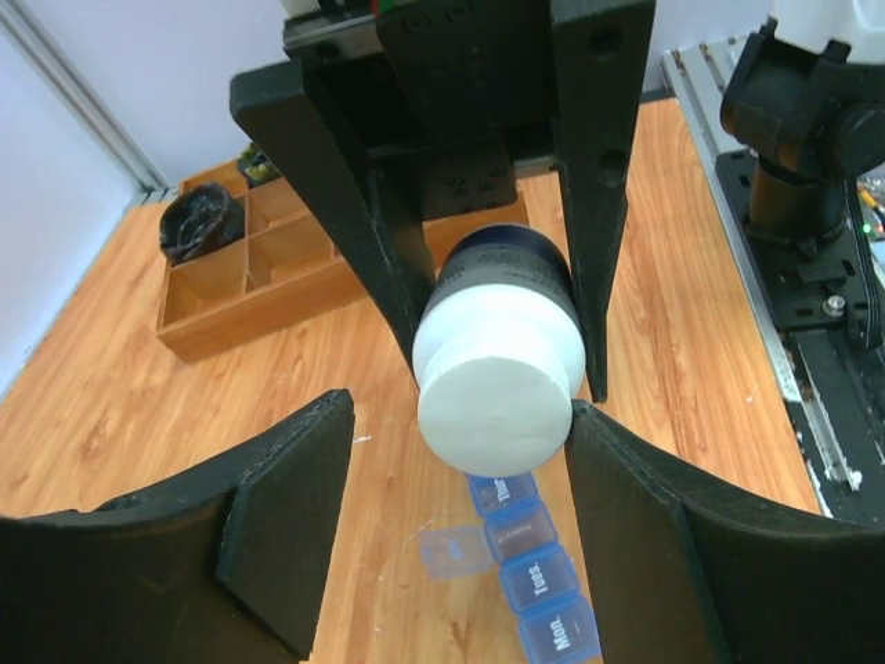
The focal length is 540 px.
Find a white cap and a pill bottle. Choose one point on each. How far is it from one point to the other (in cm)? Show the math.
White cap: pixel (495, 400), depth ≈ 13.2 cm
Pill bottle: pixel (499, 346), depth ≈ 13.0 cm
Offset across the image ≈ 1.3 cm
Depth offset = 13.2 − 13.0 = 0.2 cm
Distance = √(offset across the image² + depth offset²) = √(1.3² + 0.2²) = 1.3 cm
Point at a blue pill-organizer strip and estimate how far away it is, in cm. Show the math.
Pixel: (539, 580)
Opposite edges: (501, 578), (566, 555)
Apparent size = √((566 − 501)² + (578 − 555)²) = 69 px
Real size ≈ 3.9 cm
Distance = focal length × real size / apparent size = 540 × 3.9 / 69 = 30.5 cm
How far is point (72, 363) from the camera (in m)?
0.560
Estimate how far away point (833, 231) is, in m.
0.383
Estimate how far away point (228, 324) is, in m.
0.485
